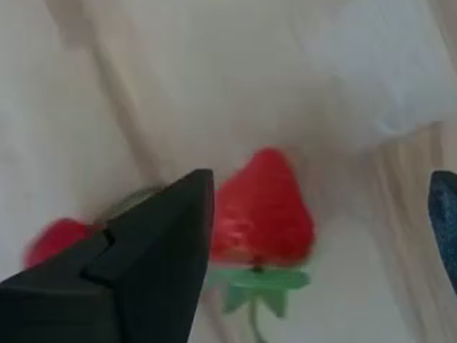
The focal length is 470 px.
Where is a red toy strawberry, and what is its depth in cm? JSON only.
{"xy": [263, 219], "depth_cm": 12.5}
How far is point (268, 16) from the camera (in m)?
0.145
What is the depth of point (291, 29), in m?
0.145
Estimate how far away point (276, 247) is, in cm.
12.3
